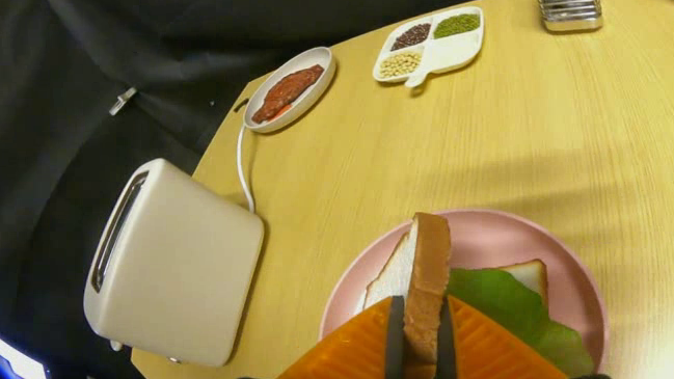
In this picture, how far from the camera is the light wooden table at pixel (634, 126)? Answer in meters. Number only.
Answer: 0.199
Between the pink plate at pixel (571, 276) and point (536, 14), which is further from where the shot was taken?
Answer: point (536, 14)
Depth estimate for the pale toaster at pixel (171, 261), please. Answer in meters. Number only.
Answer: 0.289
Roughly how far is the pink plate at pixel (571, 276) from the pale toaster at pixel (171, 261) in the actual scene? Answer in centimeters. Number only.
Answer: 32.4
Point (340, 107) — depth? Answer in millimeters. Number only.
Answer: 471
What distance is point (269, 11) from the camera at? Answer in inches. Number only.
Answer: 24.7
